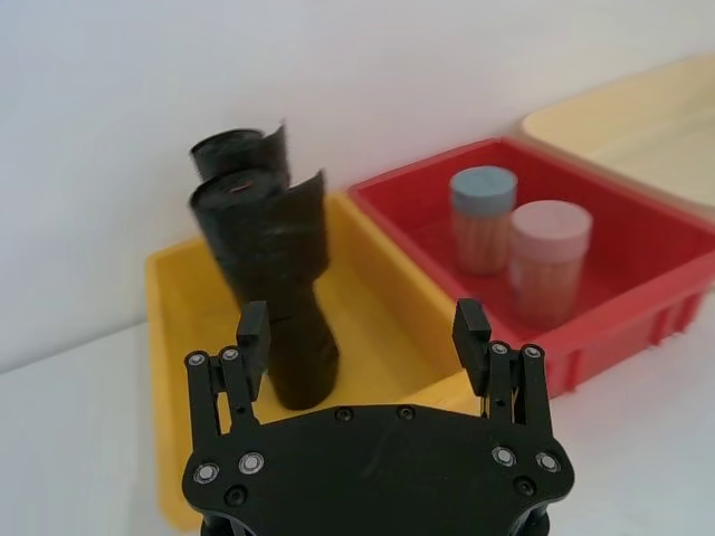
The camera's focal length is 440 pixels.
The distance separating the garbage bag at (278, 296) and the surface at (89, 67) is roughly 21.1cm.
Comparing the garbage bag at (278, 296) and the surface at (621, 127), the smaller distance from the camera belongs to the garbage bag at (278, 296).
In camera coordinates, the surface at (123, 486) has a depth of 29.3cm.
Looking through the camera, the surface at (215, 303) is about 41.1cm away.
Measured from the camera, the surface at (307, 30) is 36.2cm away.
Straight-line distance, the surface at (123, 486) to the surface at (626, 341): 36.3cm.
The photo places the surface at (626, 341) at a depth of 31.2cm.
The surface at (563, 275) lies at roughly 33.2cm from the camera.
